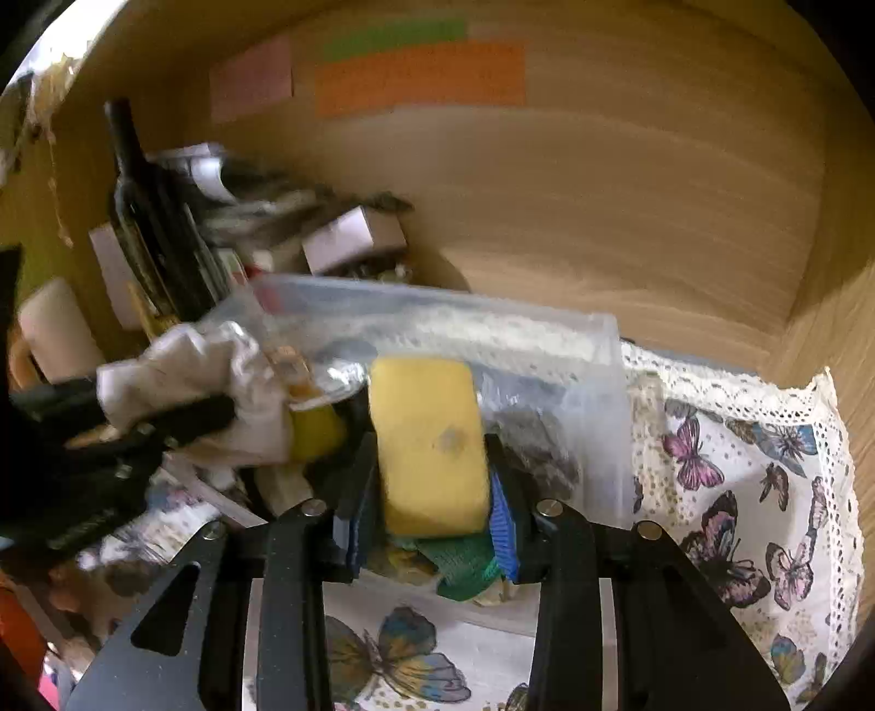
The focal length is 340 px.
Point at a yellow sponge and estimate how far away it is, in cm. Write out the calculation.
Pixel: (424, 401)
Opposite edges: (378, 452), (482, 438)
Size in pixels = √((482 - 378)² + (452 - 438)²) = 105 px
True size ≈ 3.4 cm
Distance from the camera = focal length × true size / size in pixels = 340 × 3.4 / 105 = 11.0 cm
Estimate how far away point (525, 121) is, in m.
0.22
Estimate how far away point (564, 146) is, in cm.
22.3
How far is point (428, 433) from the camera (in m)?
0.11
